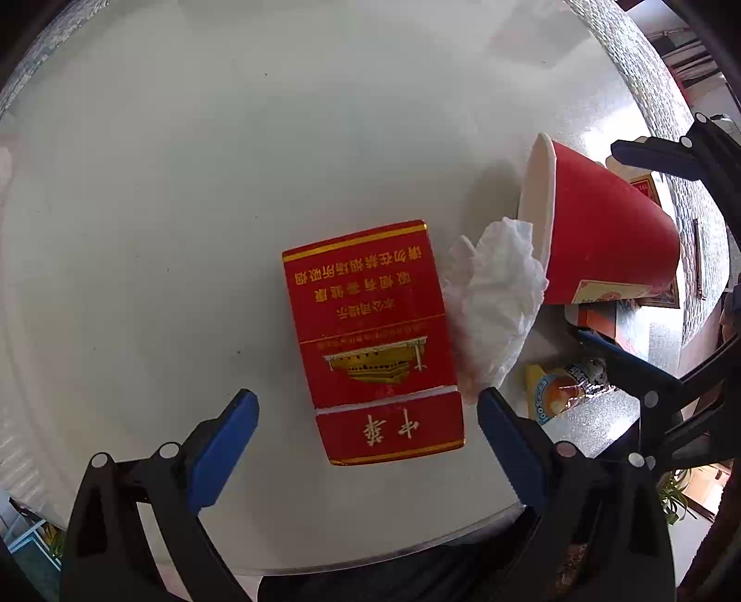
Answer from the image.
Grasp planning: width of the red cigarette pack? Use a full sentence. Edge to edge, the red cigarette pack spans 5.3 centimetres.
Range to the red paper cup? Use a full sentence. Measured from the camera, the red paper cup is 8.7 centimetres away.
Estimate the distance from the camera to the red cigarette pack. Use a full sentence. Along the camera's viewing axis, the red cigarette pack is 9.9 centimetres out.
